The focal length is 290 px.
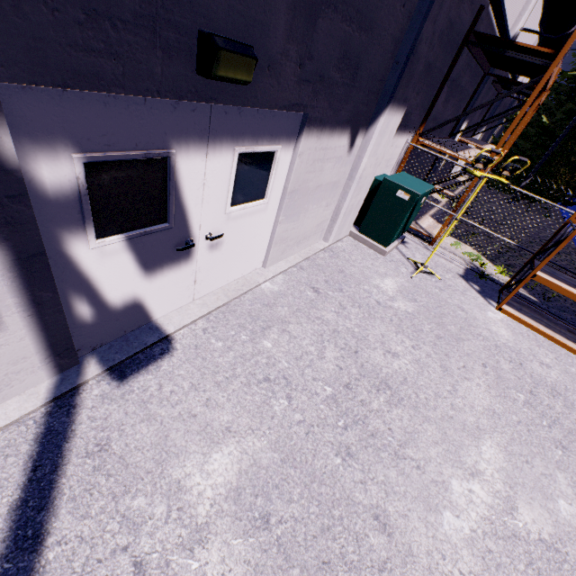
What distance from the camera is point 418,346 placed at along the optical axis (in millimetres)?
4777

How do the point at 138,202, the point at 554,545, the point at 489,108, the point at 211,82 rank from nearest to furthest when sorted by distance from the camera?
1. the point at 211,82
2. the point at 138,202
3. the point at 554,545
4. the point at 489,108

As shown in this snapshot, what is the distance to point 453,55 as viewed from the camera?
21.1 ft

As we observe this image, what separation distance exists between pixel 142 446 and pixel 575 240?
18.3 metres

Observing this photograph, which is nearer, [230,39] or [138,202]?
[230,39]

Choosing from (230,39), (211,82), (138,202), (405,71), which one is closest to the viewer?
(230,39)

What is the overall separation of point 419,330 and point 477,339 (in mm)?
1248

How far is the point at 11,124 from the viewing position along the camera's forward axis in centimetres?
168

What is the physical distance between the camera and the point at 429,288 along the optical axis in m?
6.36

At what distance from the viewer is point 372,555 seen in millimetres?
2514

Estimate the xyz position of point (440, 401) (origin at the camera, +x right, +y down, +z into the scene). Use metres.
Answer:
(2.13, 1.59, 4.02)

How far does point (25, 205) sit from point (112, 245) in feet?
2.52

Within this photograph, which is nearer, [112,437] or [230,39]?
[230,39]

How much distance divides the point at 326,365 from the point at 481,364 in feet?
9.53

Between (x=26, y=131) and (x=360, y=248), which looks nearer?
(x=26, y=131)

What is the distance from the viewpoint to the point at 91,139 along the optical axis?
6.66ft

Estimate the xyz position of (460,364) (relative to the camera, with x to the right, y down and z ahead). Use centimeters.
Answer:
(283, 125, 473)

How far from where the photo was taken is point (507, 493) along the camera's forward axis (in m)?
3.28

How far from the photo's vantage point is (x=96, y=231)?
2457 millimetres

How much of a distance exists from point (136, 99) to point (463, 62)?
8.78m

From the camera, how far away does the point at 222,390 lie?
10.8ft

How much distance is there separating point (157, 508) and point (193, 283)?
2.42 m

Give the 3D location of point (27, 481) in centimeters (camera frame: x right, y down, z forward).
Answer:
(-206, 153, 228)
